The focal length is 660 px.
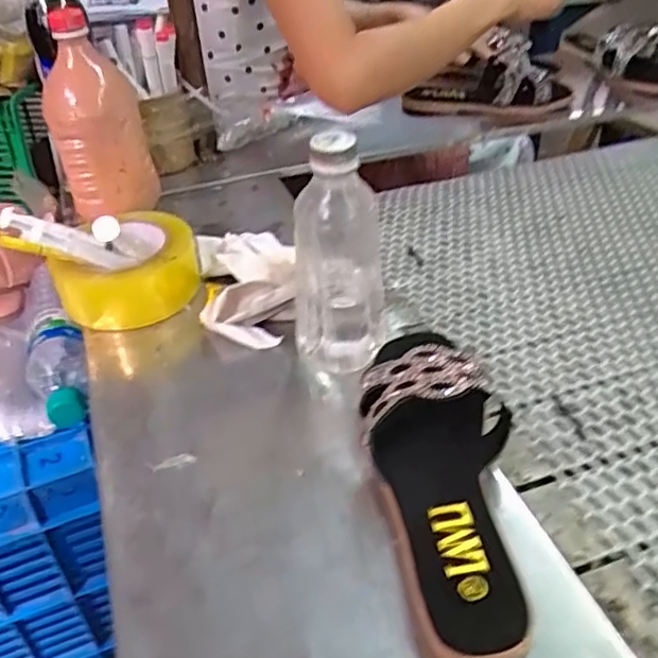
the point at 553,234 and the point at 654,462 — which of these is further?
the point at 553,234

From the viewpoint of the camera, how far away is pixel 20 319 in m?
0.72

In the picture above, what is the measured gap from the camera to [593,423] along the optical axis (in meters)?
0.49

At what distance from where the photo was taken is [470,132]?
3.019 ft

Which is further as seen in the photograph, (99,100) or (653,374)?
(99,100)

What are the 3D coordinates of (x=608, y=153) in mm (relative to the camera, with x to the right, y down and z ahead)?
(380, -239, 897)

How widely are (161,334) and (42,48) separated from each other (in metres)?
0.37

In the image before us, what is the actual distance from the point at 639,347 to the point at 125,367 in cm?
42.7

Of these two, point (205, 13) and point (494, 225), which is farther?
point (205, 13)

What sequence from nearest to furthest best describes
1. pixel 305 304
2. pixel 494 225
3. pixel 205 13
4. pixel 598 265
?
pixel 305 304 < pixel 598 265 < pixel 494 225 < pixel 205 13

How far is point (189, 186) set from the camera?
0.78 meters

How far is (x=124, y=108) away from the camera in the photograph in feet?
2.09

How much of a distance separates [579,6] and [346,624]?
4.986 ft

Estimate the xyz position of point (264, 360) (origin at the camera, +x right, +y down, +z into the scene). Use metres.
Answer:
(-0.051, 0.025, 0.528)

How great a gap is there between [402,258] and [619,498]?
0.34 metres

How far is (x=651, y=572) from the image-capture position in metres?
0.40

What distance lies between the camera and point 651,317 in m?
0.59

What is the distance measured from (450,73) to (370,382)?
706mm

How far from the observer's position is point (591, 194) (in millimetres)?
789

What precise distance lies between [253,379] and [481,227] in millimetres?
351

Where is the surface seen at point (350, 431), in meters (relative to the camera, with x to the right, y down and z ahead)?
(0.015, 0.070, 0.453)

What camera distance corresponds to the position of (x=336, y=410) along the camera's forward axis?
0.48 m

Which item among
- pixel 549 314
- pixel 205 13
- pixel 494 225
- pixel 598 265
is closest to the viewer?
pixel 549 314
